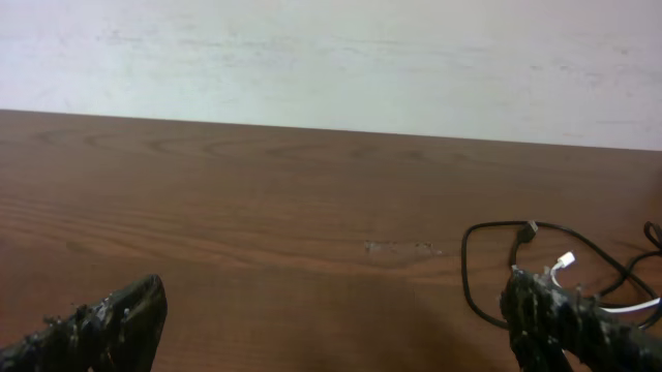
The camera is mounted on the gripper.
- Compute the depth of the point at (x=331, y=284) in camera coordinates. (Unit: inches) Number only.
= 12.3
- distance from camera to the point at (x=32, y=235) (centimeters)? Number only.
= 35.3
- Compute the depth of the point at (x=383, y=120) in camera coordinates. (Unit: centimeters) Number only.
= 60.0
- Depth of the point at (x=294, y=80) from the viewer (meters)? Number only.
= 0.578
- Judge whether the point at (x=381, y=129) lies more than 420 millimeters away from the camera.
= Yes
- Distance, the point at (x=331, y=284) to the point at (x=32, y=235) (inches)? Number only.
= 12.7
